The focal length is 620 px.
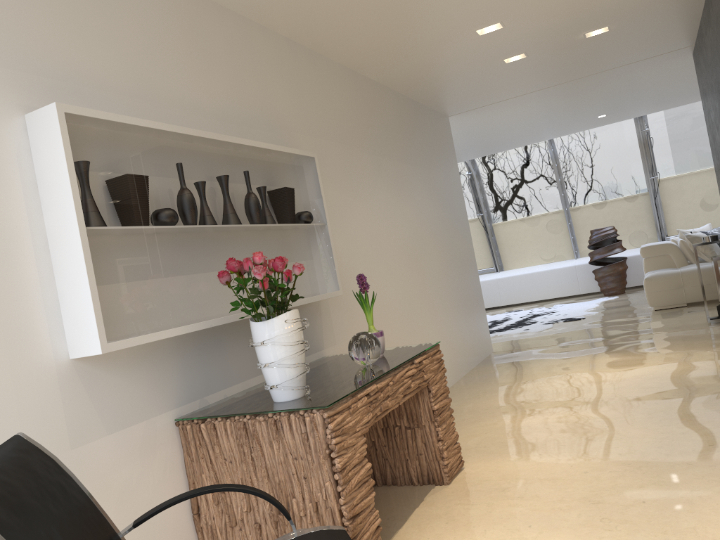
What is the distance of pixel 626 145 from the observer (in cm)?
1147

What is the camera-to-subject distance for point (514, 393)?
5.24 m

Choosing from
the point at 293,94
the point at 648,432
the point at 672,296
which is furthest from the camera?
the point at 672,296

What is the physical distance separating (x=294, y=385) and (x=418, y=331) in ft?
9.66

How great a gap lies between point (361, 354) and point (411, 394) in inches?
12.9

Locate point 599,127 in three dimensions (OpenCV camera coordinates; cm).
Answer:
(437, -260, 1139)

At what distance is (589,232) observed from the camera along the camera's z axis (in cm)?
1219

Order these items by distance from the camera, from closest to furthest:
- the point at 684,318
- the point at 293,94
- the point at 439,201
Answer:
the point at 293,94 < the point at 439,201 < the point at 684,318

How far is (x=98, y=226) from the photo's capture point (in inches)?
91.4

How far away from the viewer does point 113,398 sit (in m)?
2.45

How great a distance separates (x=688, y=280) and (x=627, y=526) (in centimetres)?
649

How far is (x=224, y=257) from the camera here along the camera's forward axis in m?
2.96

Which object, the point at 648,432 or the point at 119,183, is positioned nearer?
the point at 119,183

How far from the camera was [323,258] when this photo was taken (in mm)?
3821

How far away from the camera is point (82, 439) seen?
230 centimetres

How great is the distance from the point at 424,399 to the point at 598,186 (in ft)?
31.9

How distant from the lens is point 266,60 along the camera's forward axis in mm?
3943

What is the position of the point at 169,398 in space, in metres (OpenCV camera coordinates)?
(-0.83, 0.56, 2.72)

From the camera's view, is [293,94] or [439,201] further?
[439,201]

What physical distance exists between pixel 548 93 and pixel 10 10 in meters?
6.23

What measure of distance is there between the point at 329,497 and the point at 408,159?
415cm

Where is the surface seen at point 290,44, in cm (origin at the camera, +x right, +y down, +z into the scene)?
(-47, -154, 427)

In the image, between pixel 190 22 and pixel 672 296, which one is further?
pixel 672 296
